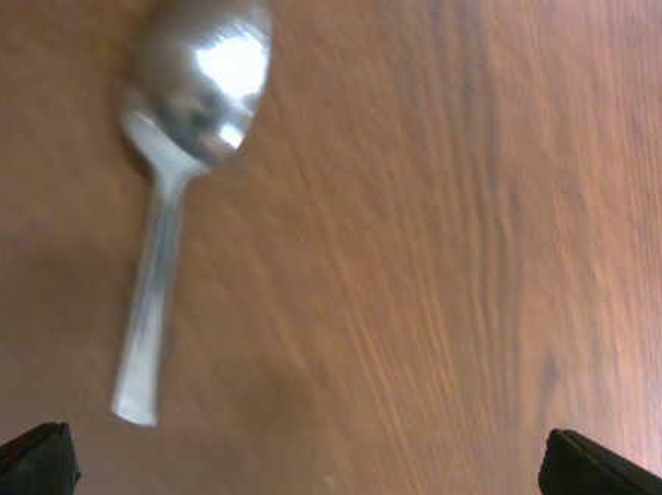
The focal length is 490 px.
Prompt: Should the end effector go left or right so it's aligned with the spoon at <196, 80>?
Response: I'd say left.

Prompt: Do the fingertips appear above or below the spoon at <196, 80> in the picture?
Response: The fingertips appear below the spoon at <196, 80> in the picture.

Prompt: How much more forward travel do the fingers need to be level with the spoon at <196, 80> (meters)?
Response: Roughly 0.100 meters ahead of the tips.

